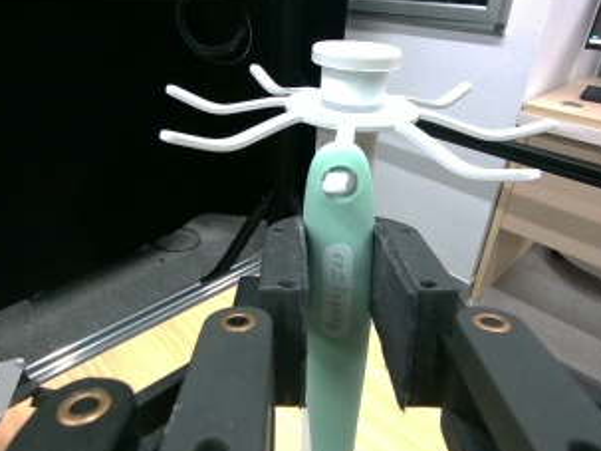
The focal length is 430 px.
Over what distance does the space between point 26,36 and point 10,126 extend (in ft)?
0.801

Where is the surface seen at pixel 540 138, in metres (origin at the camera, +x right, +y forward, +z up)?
(0.701, 1.252, 0.255)

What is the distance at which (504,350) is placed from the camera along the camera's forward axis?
0.062 metres

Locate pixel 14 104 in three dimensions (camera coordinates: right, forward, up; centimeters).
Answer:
(-78.3, 117.4, 33.2)

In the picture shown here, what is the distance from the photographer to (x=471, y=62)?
4.309ft

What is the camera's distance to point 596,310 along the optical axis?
160.1 centimetres

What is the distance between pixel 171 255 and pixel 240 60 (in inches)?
32.96

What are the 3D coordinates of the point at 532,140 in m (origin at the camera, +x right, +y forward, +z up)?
(0.688, 1.271, 0.253)

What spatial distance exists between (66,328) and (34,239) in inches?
12.29

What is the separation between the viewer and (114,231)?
1.587m

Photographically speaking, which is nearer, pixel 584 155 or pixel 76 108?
pixel 584 155

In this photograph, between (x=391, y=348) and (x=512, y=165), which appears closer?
(x=391, y=348)

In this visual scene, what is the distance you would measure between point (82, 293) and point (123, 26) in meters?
0.937

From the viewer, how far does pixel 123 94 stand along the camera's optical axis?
4.574 feet

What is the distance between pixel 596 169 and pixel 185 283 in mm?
1362

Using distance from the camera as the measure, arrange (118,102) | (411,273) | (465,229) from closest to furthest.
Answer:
(411,273) → (118,102) → (465,229)

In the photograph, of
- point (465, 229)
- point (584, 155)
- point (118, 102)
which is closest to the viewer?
point (584, 155)

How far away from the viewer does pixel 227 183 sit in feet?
6.299

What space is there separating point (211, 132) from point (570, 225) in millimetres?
1306

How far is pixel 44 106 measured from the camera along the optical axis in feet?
4.047

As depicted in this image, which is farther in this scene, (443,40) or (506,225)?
(506,225)

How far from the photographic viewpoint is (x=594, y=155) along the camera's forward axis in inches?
46.01

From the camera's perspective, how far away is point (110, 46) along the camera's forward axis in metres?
1.296
